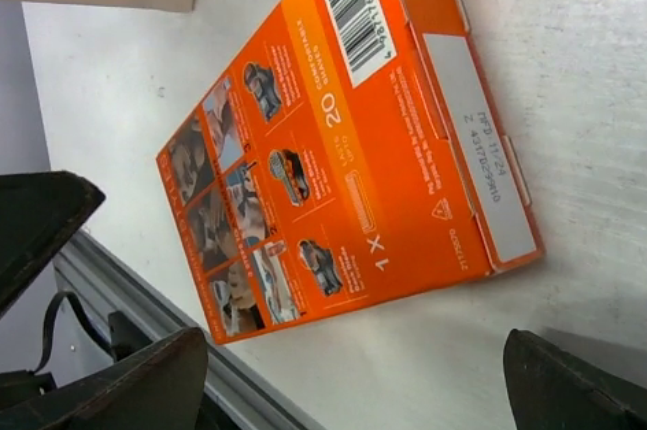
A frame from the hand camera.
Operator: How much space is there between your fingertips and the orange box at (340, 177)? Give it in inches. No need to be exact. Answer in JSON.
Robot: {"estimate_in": 2}
